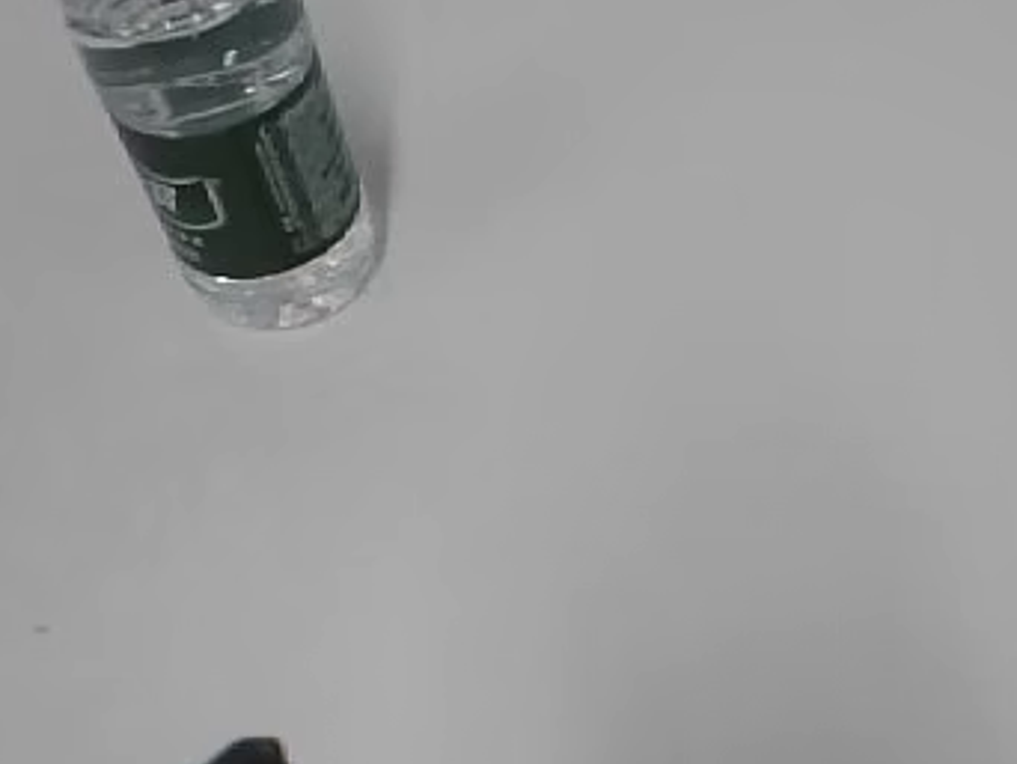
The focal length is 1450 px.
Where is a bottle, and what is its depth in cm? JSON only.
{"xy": [218, 105], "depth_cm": 37.9}
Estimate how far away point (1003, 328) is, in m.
0.44
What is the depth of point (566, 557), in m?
0.40
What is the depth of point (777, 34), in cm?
52.4
